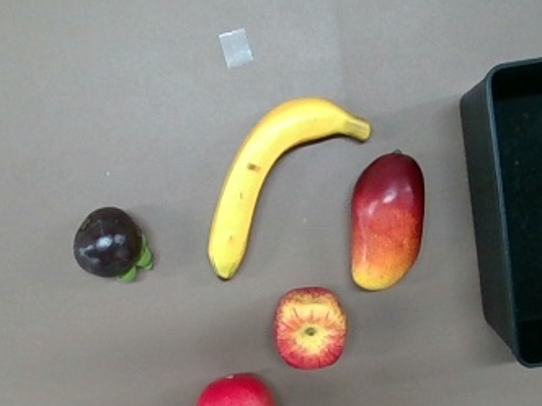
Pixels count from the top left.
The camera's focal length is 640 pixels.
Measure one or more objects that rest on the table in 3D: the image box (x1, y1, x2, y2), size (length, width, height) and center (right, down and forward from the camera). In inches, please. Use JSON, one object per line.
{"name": "yellow banana", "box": [207, 96, 371, 280], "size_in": [7.3, 3.0, 1.5], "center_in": [-0.1, -0.8, 22.5]}

